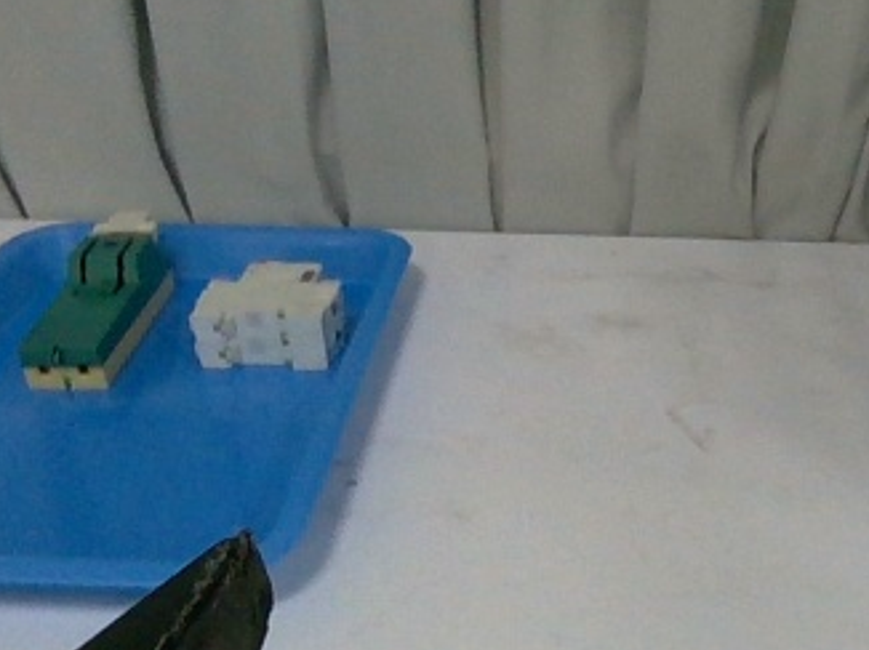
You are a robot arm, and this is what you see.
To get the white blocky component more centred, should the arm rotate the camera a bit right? no
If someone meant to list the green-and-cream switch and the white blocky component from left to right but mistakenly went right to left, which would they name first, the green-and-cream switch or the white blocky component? the white blocky component
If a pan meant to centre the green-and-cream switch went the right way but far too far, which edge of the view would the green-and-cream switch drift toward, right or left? right
